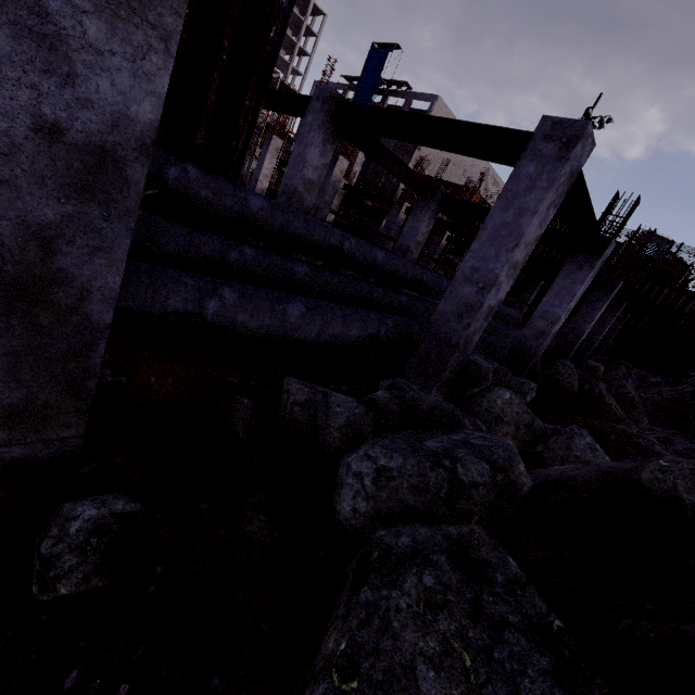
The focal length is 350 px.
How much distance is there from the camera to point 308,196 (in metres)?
7.98

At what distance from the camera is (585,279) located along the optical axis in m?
8.34

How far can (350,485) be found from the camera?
7.26 ft

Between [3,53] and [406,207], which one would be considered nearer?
[3,53]

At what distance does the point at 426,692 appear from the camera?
1.21 meters

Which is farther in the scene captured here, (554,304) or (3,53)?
(554,304)

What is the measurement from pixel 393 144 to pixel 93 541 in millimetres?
50218

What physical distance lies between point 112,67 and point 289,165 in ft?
23.6

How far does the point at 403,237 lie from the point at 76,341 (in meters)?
11.1

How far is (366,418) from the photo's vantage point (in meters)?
2.90

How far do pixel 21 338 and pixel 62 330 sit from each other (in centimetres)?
15

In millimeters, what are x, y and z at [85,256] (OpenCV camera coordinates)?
(-1197, -414, 1586)

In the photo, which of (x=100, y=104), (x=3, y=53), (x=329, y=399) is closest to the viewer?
(x=3, y=53)

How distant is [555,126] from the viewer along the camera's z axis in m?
4.45

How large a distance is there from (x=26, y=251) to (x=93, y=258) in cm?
23

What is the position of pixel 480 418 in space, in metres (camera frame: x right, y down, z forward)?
(2.07, 1.10, 5.40)

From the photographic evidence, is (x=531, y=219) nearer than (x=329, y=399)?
No

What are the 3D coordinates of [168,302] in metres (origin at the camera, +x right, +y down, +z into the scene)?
(-1.72, -0.43, 3.35)

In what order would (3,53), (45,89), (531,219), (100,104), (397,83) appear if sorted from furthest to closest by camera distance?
(397,83) → (531,219) → (100,104) → (45,89) → (3,53)

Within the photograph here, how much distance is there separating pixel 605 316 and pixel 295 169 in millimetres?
15804

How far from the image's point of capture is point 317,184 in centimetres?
796

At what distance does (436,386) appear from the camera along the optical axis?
212 inches

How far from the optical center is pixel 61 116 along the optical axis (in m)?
1.31
